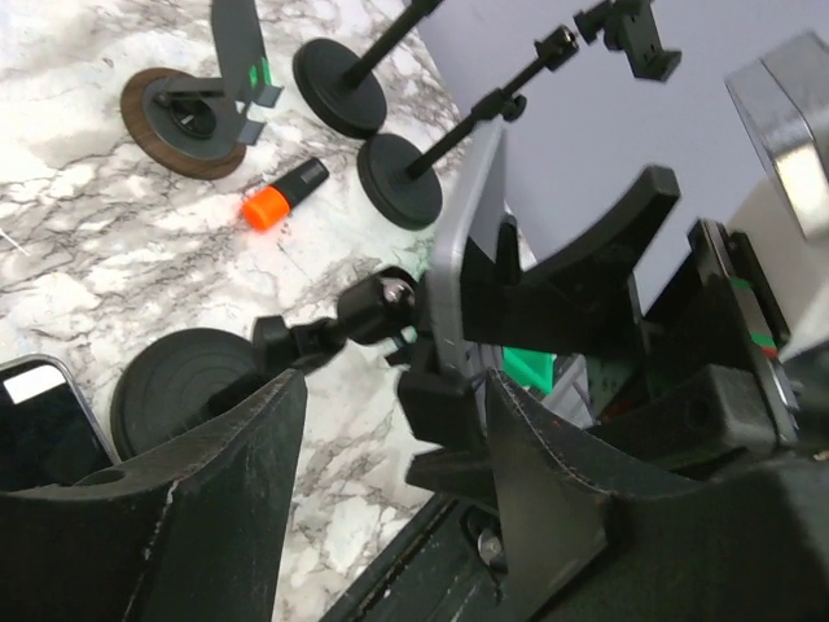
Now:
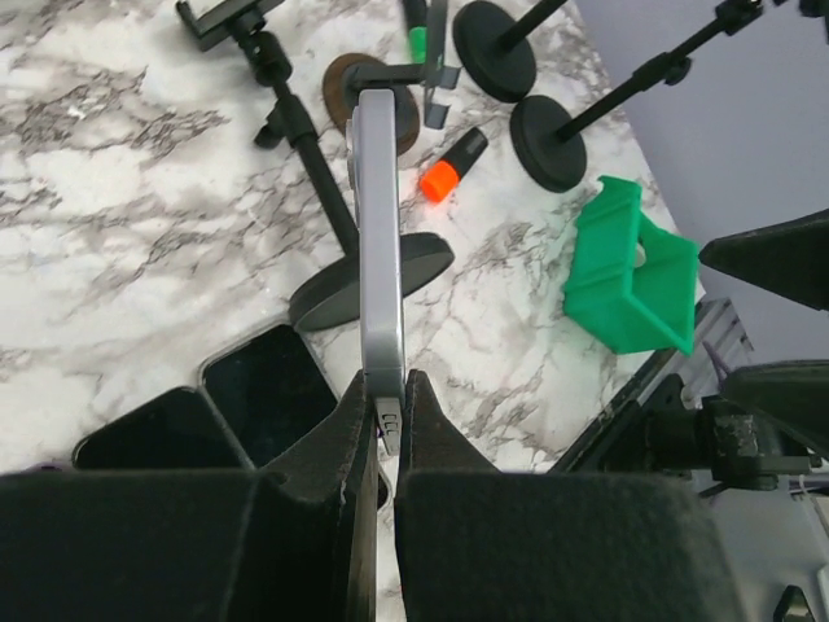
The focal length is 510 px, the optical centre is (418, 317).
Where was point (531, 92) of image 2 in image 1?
[381, 130]
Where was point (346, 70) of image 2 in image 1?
[152, 83]
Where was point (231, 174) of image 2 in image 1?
out of view
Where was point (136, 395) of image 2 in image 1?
out of view
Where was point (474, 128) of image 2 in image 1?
[314, 159]
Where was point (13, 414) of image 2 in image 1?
out of view
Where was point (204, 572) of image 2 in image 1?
on the gripper
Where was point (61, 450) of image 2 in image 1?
out of view
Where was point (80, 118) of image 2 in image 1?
out of view
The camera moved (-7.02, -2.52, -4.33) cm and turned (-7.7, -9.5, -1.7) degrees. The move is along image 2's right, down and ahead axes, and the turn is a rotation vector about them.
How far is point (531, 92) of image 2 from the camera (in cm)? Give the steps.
Match in image 1: (381, 130)
Lens distortion: small
Corrected for the turn = (381, 130) rotated by (7.7, 9.5, 1.7) degrees = (473, 47)
Parallax in x = 473 - 531 = -58 px
Pixels from centre = 473 - 418 = 55 px
Depth = (focal length * move right - pixels from centre * move ahead) / parallax = (510 * (-7.02) - 55 * (-4.33)) / (-58) = (-3580.2 - (-238.15)) / (-58) = -3342.05 / (-58) = 57.6 cm
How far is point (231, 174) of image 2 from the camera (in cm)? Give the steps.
Match in image 1: out of view, so can't triangulate
Estimated depth ≈ 35.0 cm
